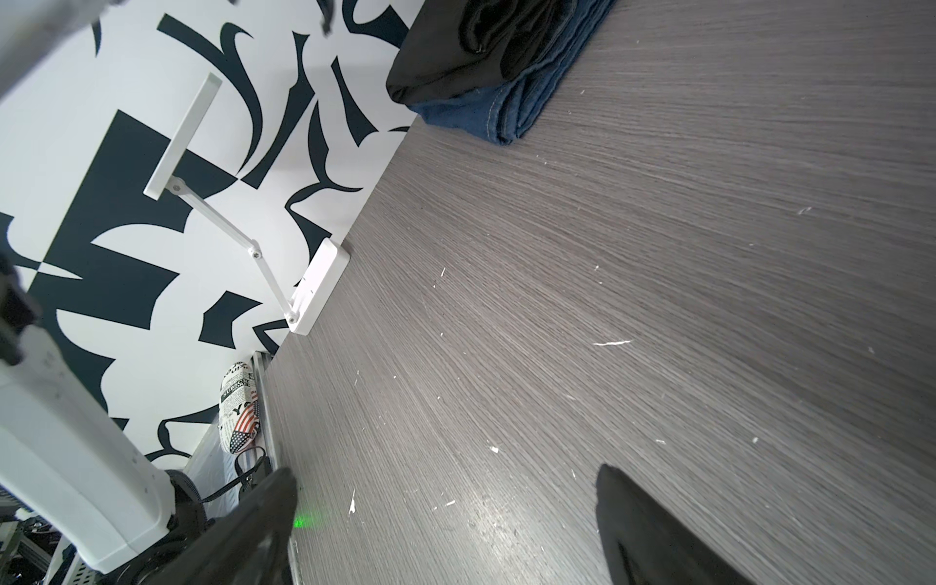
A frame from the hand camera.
the cloth near <495, 112> depth along approach from the gripper tips:
31.7 cm.
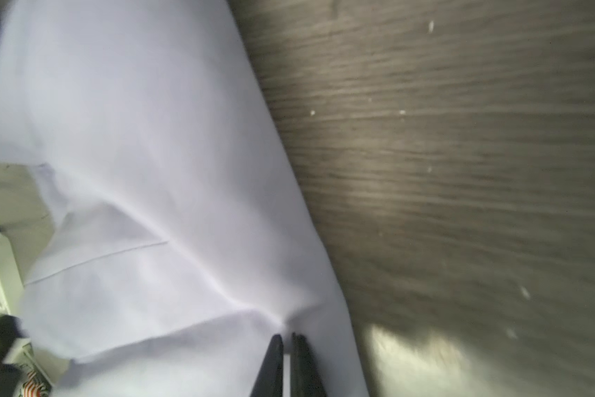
the cloth near <181, 266> depth along approach from the gripper tips:
1.9 cm.
